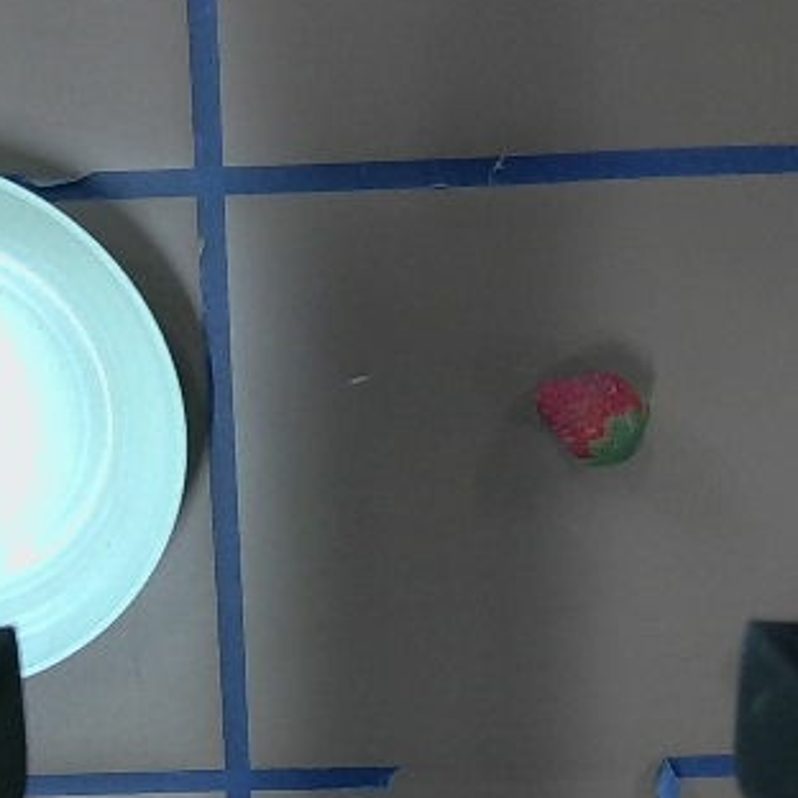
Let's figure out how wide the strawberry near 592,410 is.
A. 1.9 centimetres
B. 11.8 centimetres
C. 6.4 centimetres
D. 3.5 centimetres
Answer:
D
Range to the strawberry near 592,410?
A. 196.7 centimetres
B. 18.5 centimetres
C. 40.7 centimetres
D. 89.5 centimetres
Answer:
C
